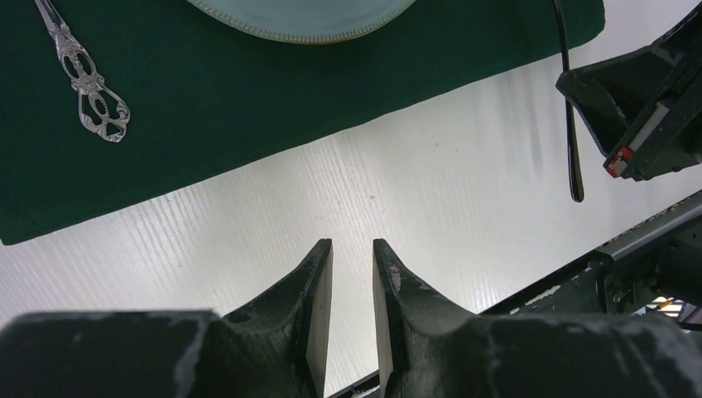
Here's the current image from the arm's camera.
[request] Looking at this frame, should the TCP go left to align with the green cloth at column 235, row 95?
[reply] Yes.
[request] How far are you from the ornate silver fork at column 88, row 86? Measure from the fingertips. Answer in a sentence.
[reply] Measured at the fingertips, my distance to the ornate silver fork at column 88, row 86 is 18.0 centimetres.
[request] Looking at this photo, what's the depth of the green cloth at column 235, row 95? Answer in a sentence.
[reply] As far as I can tell, the green cloth at column 235, row 95 is 22.9 centimetres from the camera.
